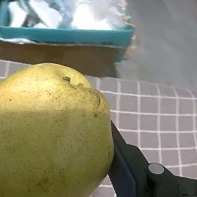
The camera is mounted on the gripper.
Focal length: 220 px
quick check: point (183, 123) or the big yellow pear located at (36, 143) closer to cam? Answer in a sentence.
Comparing point (183, 123) and the big yellow pear located at (36, 143), the smaller distance from the camera belongs to the big yellow pear located at (36, 143).
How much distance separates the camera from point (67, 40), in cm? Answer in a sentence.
The camera sees point (67, 40) at a depth of 54.0 cm.
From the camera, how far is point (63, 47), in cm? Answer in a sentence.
The z-distance from the camera to point (63, 47) is 55.7 cm.
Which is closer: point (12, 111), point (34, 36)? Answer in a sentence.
Of the two, point (12, 111) and point (34, 36), the one nearest the camera is point (12, 111).
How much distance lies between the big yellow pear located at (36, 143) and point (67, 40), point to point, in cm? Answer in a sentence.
From the big yellow pear located at (36, 143) to point (67, 40) it is 49.7 cm.
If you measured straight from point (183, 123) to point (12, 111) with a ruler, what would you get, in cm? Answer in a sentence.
The Euclidean distance from point (183, 123) to point (12, 111) measures 39.8 cm.
